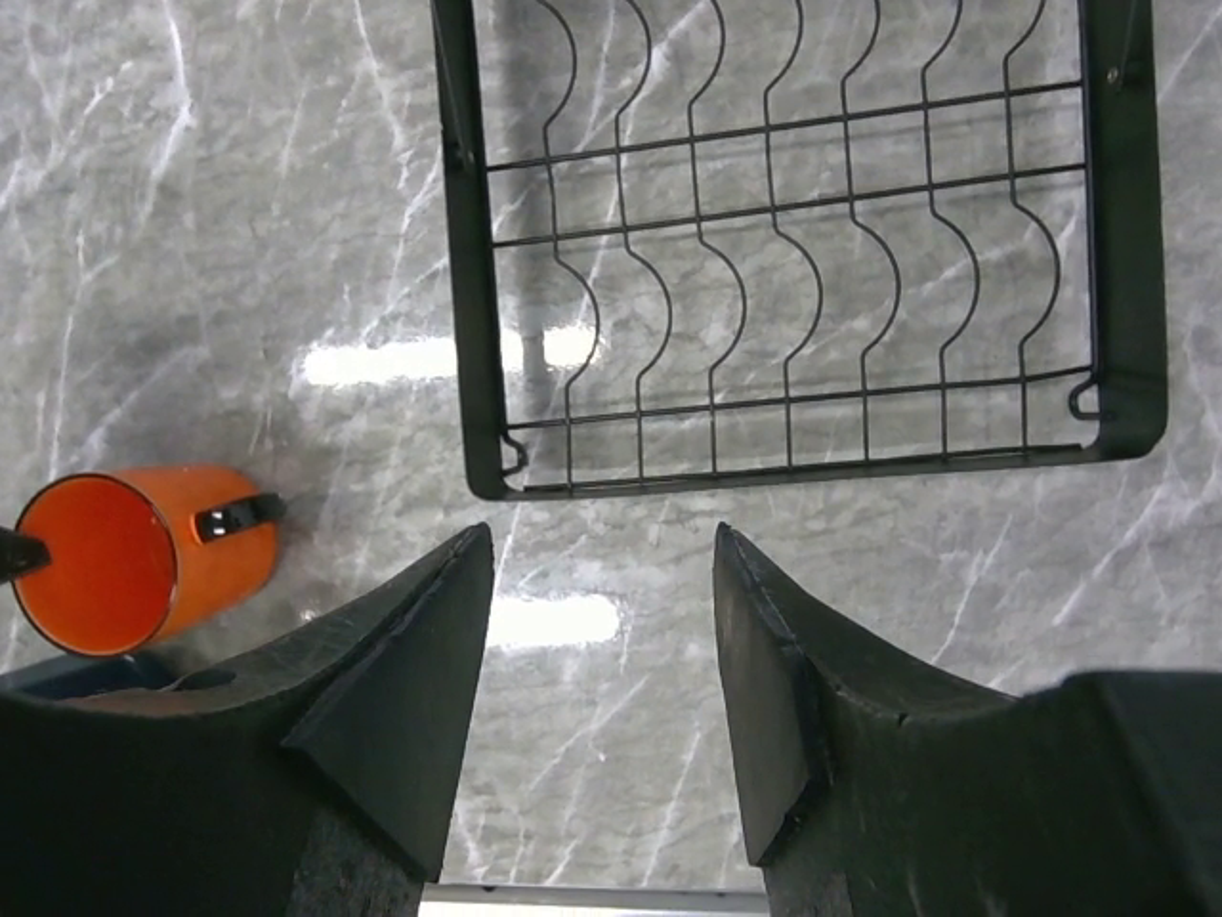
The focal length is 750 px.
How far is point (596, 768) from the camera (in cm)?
40.2
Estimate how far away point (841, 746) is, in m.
0.06
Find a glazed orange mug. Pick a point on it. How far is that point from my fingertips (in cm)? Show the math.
Where the fingertips would meet: at (598, 548), depth ~ 14.9 cm
Glazed orange mug: at (121, 558), depth ~ 39.0 cm
Forward = object depth - fingertip depth = 39.0 - 14.9 = 24.1 cm
Right of the fingertips ~ -26.0 cm
Down from the fingertips ~ 3.6 cm
Distance = sqrt(forward**2 + right**2 + down**2) = sqrt(24.1**2 + (-26.0)**2 + 3.6**2) = 35.6 cm
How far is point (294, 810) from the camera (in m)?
0.07
